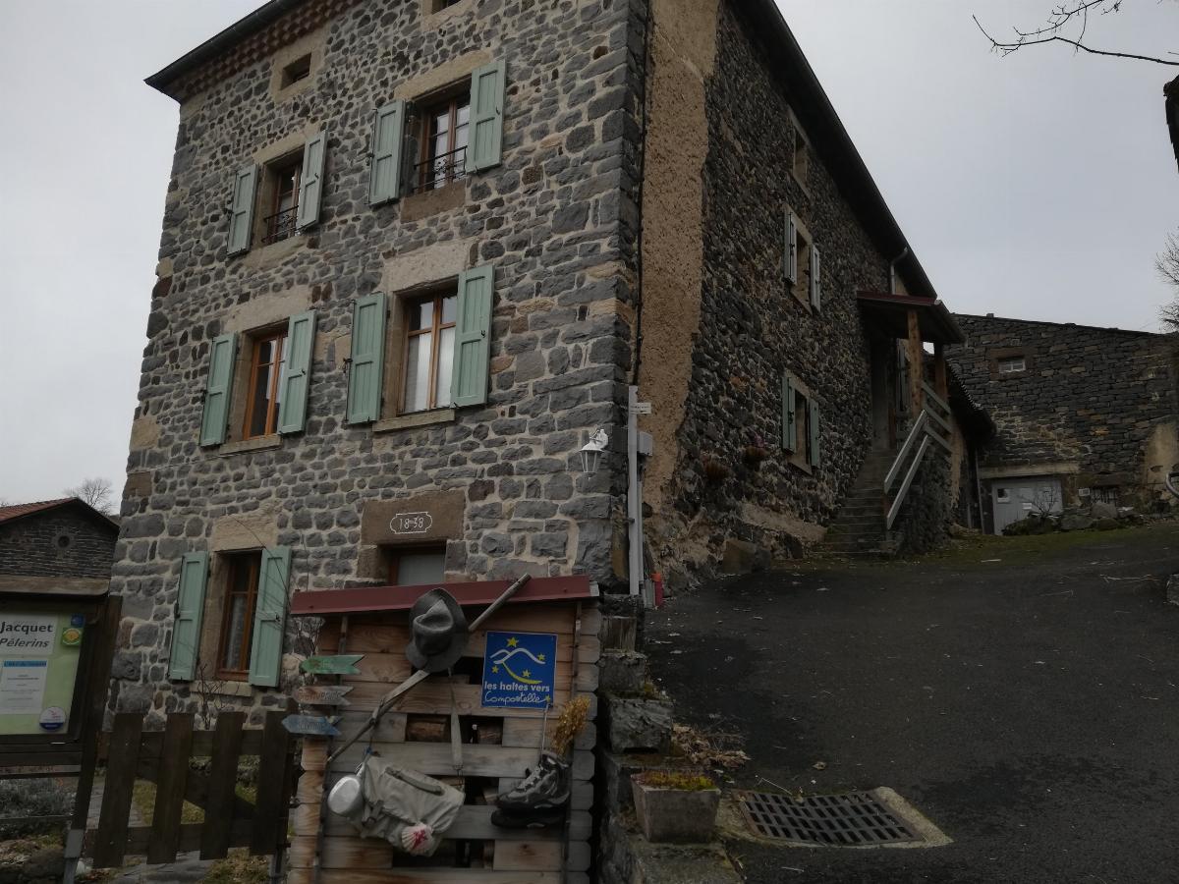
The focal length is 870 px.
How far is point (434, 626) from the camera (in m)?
4.125
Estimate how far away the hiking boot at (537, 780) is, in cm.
407.0
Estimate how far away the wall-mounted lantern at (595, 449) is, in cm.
705.1
